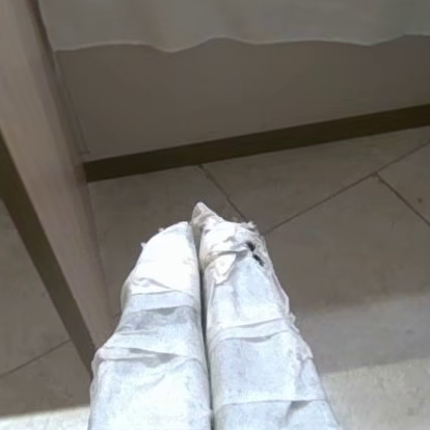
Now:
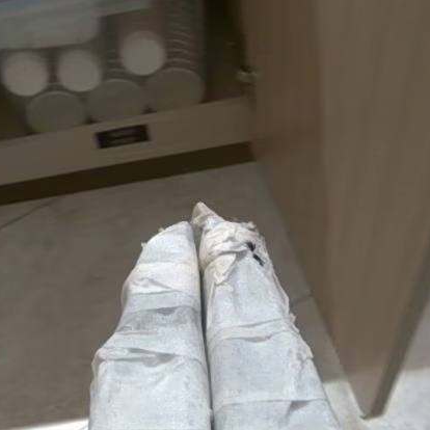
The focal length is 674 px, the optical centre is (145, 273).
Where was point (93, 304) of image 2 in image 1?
out of view
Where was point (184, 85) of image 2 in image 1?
hidden
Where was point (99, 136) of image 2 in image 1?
out of view
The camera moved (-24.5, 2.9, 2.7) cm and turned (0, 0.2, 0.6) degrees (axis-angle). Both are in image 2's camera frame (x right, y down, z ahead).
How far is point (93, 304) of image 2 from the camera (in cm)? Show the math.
In image 1: out of view, so can't triangulate
Estimated depth ≈ 86.1 cm
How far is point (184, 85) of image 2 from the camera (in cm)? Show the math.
In image 1: hidden, so can't triangulate
Estimated depth ≈ 87.6 cm
